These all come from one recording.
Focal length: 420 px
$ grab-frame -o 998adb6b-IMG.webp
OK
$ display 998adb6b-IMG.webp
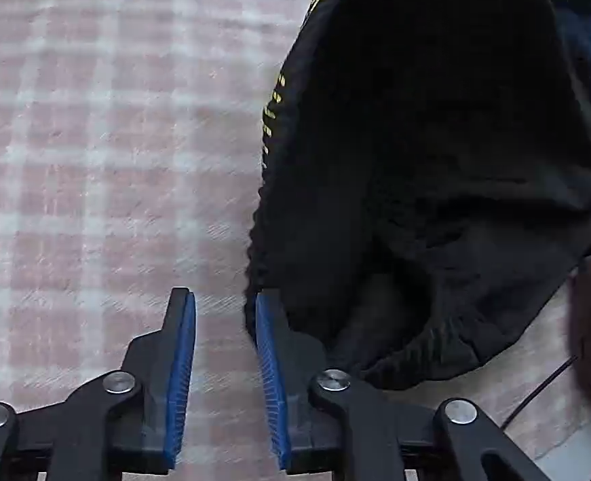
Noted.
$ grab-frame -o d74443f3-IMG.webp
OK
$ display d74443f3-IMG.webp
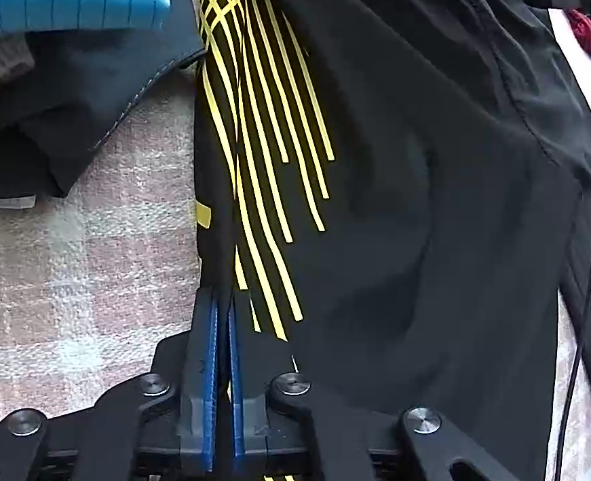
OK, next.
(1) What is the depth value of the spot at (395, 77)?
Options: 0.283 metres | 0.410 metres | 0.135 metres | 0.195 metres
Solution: 0.195 metres
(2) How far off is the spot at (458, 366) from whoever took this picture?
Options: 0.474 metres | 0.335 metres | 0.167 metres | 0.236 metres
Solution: 0.167 metres
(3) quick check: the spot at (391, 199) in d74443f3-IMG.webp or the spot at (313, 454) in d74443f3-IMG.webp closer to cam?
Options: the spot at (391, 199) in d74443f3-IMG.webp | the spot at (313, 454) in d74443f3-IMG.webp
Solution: the spot at (313, 454) in d74443f3-IMG.webp
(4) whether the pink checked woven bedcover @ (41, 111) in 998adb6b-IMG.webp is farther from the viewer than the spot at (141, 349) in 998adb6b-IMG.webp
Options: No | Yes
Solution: Yes
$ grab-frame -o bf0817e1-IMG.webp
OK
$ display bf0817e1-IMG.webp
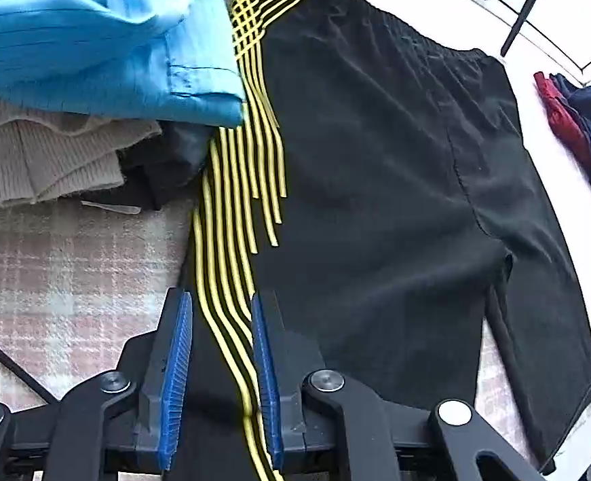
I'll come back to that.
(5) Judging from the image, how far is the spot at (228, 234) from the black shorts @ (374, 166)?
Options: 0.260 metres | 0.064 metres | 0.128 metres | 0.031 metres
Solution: 0.128 metres
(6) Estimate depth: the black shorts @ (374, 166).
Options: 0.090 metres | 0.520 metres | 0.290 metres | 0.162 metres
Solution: 0.290 metres
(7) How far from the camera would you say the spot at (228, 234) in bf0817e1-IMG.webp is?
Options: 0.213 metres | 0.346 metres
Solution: 0.213 metres
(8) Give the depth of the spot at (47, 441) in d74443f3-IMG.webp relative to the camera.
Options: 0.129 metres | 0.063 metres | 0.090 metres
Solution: 0.063 metres
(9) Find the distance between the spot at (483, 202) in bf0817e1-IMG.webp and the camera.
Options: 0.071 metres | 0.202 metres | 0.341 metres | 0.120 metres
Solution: 0.341 metres
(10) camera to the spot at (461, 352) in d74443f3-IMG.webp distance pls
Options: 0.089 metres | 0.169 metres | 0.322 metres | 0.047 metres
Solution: 0.169 metres
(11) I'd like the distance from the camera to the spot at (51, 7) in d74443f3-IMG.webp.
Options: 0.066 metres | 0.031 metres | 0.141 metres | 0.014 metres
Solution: 0.066 metres
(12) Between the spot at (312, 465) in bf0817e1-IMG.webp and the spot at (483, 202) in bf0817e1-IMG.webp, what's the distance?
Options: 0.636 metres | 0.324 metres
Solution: 0.324 metres
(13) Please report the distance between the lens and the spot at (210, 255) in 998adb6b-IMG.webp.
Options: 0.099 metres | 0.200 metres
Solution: 0.200 metres
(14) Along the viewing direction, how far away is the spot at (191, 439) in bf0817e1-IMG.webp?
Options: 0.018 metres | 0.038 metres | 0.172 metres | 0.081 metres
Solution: 0.172 metres
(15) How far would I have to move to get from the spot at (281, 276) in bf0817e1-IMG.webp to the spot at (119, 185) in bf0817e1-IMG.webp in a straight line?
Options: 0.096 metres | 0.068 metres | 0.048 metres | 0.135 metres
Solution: 0.096 metres
